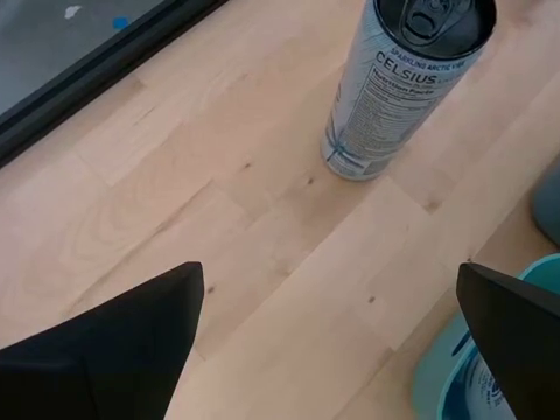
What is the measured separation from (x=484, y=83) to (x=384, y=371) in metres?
0.261

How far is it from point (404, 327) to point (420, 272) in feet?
0.142

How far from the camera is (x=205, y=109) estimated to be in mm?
312

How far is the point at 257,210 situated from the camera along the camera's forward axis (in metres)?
0.292

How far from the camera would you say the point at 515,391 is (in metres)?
0.080

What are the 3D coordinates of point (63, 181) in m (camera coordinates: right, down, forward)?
(-0.163, -0.021, 0.294)

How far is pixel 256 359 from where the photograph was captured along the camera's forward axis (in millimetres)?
266

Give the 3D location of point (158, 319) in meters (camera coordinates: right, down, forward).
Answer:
(-0.025, 0.023, 0.079)

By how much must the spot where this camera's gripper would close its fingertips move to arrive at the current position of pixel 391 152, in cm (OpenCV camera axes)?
(5.6, -5.8, 13.6)

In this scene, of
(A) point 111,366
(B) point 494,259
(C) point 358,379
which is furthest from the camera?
(B) point 494,259

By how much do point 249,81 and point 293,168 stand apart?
85mm

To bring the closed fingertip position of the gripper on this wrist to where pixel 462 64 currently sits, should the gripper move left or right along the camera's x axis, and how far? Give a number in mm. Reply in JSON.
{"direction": "right", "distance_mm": 61}

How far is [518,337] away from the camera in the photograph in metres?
0.079

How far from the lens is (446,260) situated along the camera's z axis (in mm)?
286

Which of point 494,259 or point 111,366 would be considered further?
point 494,259

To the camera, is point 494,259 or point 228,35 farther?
point 228,35

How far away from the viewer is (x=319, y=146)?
1.006 ft

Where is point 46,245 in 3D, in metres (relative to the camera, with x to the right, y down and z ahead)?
(-0.169, 0.026, 0.282)

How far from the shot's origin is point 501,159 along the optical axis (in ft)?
1.011

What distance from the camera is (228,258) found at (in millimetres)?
283

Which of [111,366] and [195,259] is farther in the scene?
[195,259]

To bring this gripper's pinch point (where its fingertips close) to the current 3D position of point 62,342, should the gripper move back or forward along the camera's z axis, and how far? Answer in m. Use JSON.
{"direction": "back", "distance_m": 0.046}

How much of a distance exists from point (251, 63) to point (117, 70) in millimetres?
108

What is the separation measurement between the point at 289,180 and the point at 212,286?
0.326 ft

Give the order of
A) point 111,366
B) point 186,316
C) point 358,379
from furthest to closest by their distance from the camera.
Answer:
point 358,379 → point 186,316 → point 111,366

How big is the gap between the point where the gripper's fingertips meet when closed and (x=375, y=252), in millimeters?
187

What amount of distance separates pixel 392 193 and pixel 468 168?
0.070 meters
